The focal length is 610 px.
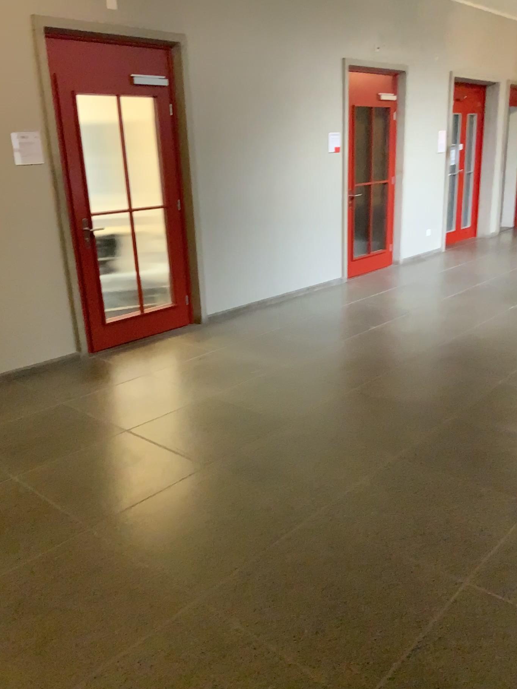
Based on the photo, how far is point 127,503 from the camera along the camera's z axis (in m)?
2.78

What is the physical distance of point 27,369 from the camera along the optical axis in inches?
179

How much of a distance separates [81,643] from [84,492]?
98cm

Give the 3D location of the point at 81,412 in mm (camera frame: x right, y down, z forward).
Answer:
(-1114, 427, 3814)

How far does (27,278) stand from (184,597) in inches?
118

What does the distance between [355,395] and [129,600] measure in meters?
2.15

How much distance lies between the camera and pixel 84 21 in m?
4.34

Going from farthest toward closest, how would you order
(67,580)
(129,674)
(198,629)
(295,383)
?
(295,383)
(67,580)
(198,629)
(129,674)

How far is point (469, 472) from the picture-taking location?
116 inches

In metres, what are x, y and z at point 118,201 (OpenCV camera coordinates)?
(-1.13, -1.15, 4.88)

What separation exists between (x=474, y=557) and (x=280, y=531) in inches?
30.1

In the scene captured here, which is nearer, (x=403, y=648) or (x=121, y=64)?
(x=403, y=648)

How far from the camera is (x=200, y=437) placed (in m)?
3.42

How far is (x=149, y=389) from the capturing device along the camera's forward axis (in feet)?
13.6

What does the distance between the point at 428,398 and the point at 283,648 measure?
2.23 meters

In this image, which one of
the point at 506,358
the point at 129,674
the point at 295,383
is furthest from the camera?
the point at 506,358

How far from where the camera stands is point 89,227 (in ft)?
15.5

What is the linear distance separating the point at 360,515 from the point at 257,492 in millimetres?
498

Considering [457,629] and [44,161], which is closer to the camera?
[457,629]

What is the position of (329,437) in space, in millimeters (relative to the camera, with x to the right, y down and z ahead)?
(393, 519, 3360)

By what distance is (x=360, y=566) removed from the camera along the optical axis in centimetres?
229

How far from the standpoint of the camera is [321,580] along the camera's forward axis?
222 centimetres
